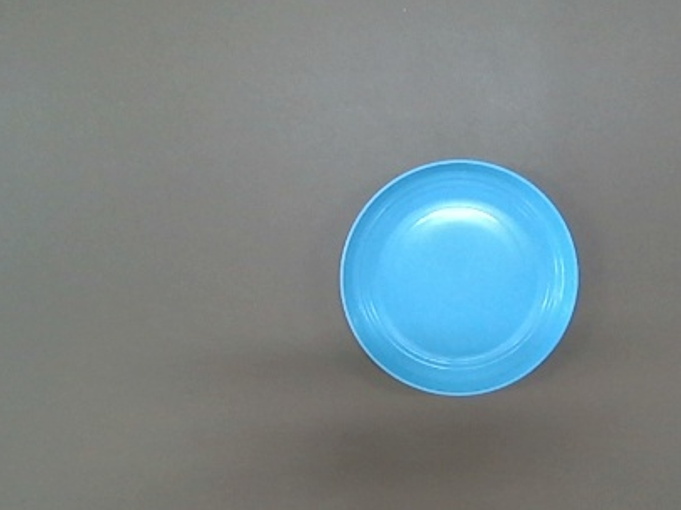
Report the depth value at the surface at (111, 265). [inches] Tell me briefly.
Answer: Somewhere near 23.4 inches.
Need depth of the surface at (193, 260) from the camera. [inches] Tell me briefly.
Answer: Somewhere near 23.0 inches.
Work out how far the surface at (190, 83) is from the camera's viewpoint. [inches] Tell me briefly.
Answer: 22.6 inches from the camera.
